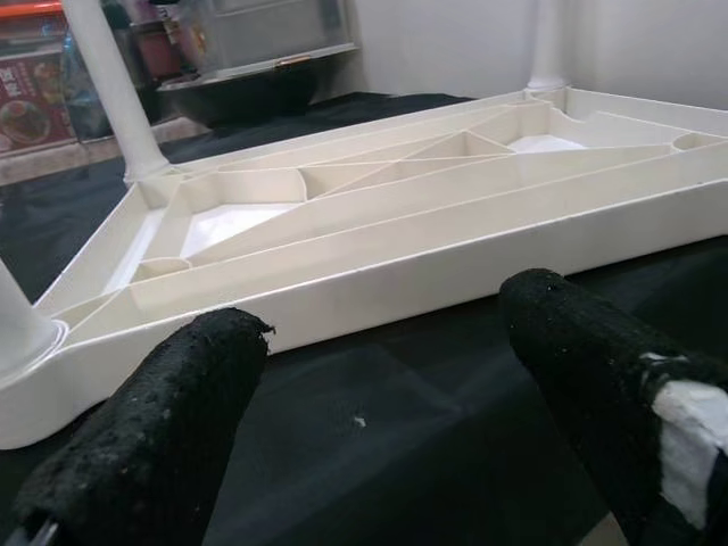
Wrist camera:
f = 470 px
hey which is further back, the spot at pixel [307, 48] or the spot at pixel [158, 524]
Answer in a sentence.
It's the spot at pixel [307, 48].
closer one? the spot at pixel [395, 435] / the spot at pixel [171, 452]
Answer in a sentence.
The spot at pixel [171, 452] is closer to the camera.
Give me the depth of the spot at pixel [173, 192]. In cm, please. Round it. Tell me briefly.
45 centimetres, roughly.
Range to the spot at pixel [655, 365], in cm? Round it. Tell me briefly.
Depth: 6 centimetres.
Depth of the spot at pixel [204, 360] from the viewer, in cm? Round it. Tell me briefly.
About 8 centimetres.
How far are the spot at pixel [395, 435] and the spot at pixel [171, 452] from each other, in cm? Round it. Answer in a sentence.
I'd say 13 centimetres.
